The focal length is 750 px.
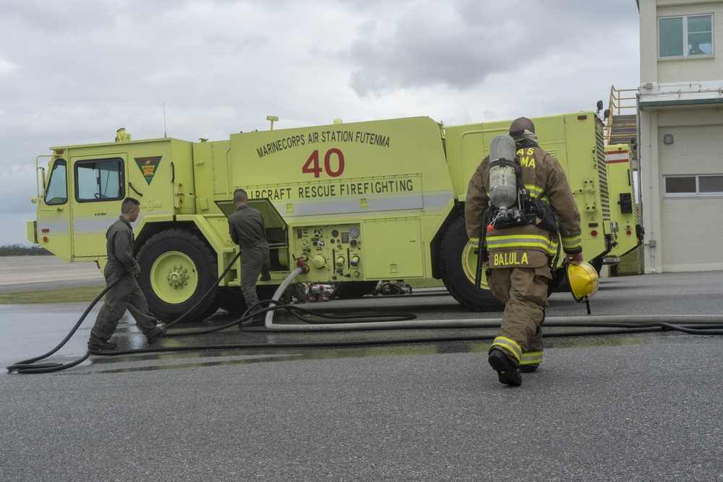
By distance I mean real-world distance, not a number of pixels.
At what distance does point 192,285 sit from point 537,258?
279 inches

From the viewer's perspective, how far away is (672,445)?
143 inches

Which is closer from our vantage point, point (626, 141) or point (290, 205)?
point (290, 205)

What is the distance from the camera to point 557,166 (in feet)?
18.0

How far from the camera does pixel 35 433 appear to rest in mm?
4652

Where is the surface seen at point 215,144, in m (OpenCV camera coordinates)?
(-2.30, -1.52, 11.85)

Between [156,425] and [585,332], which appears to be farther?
[585,332]

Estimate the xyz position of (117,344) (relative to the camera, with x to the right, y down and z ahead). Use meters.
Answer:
(-2.92, 1.24, 9.03)

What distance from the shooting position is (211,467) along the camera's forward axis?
3.76 meters

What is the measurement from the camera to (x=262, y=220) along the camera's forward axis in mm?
10336

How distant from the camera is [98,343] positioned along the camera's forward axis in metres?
8.27

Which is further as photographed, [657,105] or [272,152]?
[657,105]

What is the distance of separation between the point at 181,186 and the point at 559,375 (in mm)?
7742

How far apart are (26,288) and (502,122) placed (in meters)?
19.7

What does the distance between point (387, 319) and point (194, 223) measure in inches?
143

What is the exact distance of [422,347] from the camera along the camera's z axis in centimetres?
727

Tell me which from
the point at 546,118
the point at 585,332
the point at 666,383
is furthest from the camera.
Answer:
the point at 546,118

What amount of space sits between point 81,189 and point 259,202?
3.24 meters

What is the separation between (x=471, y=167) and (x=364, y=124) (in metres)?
1.61

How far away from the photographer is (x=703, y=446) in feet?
11.7

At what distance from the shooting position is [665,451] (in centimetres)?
355

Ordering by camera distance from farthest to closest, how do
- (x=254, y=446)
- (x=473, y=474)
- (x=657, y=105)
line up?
(x=657, y=105), (x=254, y=446), (x=473, y=474)

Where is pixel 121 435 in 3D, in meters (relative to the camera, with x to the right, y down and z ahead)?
(-1.43, 1.15, 4.47)
